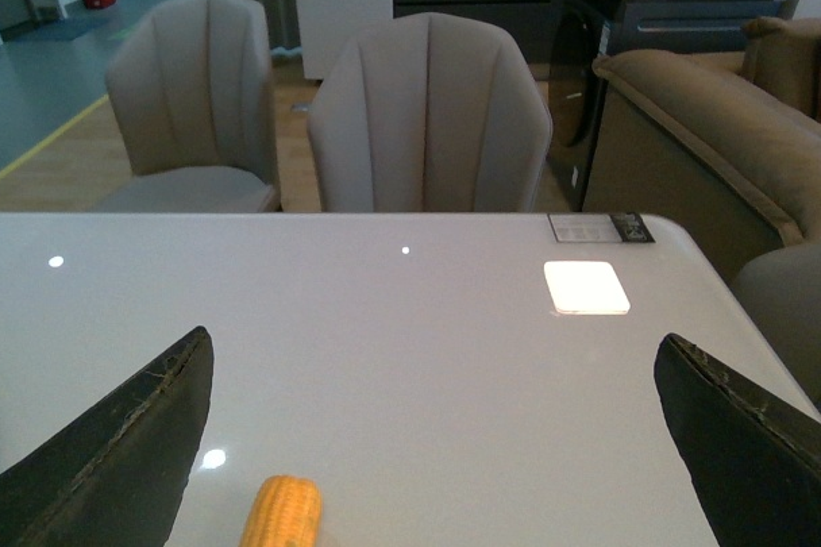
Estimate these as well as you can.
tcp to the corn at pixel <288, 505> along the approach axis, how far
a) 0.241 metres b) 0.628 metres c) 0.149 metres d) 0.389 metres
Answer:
c
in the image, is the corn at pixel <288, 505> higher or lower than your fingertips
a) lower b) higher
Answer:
a
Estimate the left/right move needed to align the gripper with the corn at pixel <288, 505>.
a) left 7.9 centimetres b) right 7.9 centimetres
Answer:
a
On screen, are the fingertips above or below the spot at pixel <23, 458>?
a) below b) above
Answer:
b
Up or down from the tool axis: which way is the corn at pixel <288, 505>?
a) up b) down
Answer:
b
